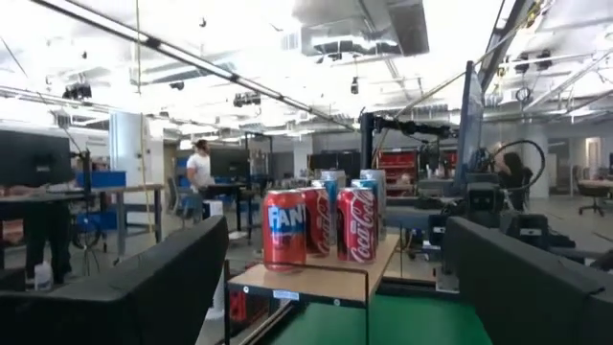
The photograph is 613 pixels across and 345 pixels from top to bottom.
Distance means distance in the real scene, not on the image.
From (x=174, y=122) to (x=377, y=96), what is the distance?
289.1cm

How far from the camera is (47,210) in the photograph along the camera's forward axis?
106.85 inches

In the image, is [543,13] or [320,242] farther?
[543,13]

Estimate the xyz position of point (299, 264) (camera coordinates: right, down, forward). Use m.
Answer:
(-0.015, 0.129, 0.454)

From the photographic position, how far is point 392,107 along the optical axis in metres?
4.309

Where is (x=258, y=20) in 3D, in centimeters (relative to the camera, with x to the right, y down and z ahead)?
(-49.0, -148.3, 295.3)

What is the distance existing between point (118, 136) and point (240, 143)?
5.356 feet

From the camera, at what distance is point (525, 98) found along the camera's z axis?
3928mm

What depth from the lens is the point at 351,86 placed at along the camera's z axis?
13.932 feet

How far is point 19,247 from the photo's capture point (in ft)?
10.054

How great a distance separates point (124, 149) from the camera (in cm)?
416.3

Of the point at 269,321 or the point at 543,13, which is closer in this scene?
the point at 269,321

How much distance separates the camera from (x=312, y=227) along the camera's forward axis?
1.799ft

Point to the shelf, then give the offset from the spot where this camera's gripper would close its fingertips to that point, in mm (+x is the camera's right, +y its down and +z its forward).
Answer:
(316,282), offset (0, 126, 312)

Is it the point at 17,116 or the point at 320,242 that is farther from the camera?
the point at 17,116

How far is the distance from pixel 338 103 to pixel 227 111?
1587mm

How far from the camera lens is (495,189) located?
551 mm

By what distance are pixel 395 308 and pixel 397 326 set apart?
8.2 centimetres
